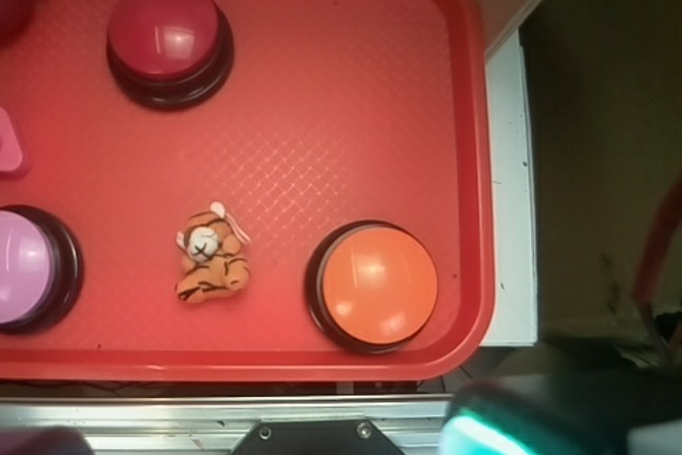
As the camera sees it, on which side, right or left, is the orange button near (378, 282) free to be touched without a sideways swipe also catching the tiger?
right
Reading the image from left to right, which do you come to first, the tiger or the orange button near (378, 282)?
the tiger
